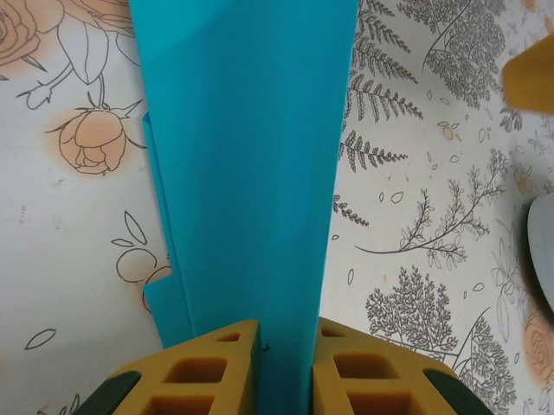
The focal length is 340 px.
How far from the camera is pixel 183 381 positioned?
7.2 cm

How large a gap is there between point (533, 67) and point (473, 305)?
9.7 cm

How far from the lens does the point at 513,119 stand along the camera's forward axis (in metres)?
0.213

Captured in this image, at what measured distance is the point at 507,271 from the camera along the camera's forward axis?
0.552 ft

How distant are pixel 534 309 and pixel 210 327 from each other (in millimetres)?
172

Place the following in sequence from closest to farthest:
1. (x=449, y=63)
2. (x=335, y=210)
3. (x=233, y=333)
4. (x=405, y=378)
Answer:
(x=405, y=378), (x=233, y=333), (x=335, y=210), (x=449, y=63)

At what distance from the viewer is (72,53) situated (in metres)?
0.094

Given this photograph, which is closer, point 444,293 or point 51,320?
point 51,320

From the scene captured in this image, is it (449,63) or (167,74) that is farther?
(449,63)

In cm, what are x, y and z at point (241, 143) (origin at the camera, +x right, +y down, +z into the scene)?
(-0.9, -1.8, 9.5)

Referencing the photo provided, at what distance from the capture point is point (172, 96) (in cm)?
9.7

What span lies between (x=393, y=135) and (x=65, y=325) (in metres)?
0.139

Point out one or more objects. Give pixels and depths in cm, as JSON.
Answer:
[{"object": "paper plane", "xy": [252, 173], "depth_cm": 9.2}]

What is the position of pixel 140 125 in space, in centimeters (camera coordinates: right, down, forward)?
(-3.8, -2.4, 9.8)

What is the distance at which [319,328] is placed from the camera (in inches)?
3.24

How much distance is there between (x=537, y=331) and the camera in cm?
16.8

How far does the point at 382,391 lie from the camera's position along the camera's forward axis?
0.058 m

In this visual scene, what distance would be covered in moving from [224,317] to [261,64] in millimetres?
70
